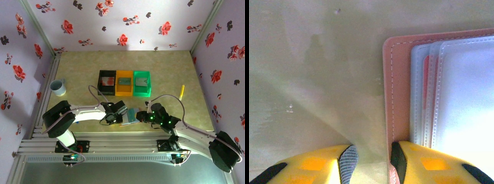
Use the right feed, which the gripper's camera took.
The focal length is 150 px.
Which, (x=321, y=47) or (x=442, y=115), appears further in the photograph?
(x=442, y=115)

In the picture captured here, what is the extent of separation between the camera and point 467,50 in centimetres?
7.0

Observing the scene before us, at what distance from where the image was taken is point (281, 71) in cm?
6.2

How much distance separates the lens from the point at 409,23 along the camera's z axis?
0.065m

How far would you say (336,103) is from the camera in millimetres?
71

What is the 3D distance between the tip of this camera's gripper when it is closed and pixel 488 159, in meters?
0.079

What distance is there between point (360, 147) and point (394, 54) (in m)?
0.051

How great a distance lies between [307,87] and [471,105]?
0.087 meters

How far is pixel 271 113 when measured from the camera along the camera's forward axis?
67 millimetres

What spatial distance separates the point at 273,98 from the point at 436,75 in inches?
2.96

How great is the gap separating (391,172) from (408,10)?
87 mm

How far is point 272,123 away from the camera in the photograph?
6.9 centimetres

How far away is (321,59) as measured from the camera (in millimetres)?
64

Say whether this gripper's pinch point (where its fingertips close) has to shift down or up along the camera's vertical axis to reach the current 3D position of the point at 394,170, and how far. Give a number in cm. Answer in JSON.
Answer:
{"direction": "down", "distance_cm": 1.7}

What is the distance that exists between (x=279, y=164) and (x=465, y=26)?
0.102 m

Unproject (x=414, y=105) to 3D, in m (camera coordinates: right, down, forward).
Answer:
(0.022, 0.007, 0.076)

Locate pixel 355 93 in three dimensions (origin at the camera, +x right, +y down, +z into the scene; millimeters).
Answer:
(-8, 1, 71)

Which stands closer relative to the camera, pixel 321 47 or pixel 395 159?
pixel 321 47

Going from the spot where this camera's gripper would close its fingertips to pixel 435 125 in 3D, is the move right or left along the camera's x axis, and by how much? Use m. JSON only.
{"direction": "right", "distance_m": 0.035}

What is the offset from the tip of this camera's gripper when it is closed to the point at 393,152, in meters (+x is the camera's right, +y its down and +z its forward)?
(0.011, 0.004, -0.012)

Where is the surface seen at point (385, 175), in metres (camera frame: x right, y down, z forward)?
(0.008, 0.050, 0.090)

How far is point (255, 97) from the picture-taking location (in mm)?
64

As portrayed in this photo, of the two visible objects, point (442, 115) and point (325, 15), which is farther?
point (442, 115)

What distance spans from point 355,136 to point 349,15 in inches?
2.26

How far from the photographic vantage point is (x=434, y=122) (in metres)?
0.083
